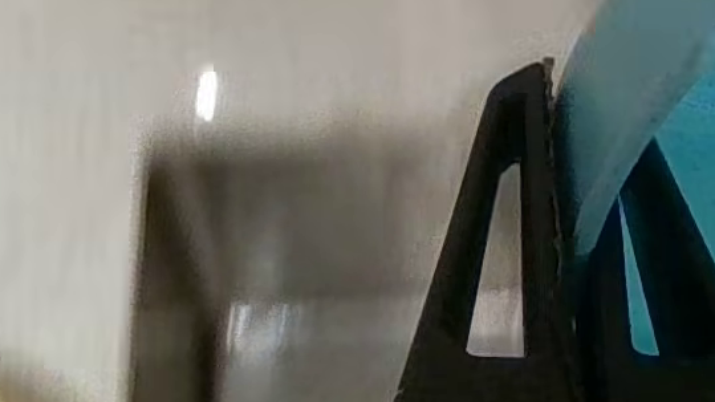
Along the camera's viewing axis, the point at (633, 112) is 3.5 inches out.
Of the point at (109, 281) and the point at (291, 49), the more remote from the camera is the point at (291, 49).
From the point at (105, 226) to the point at (90, 113) it is 2.2 inches.
From the lens, the point at (90, 113) is about 15.4 inches away.
The extra depth of the point at (353, 370) over the point at (105, 226) is 7.2 inches.
The distance from the camera to the point at (394, 85) comes out to 16.5 inches.
The distance from the point at (633, 112) to the point at (353, 370) is 18.8 inches.
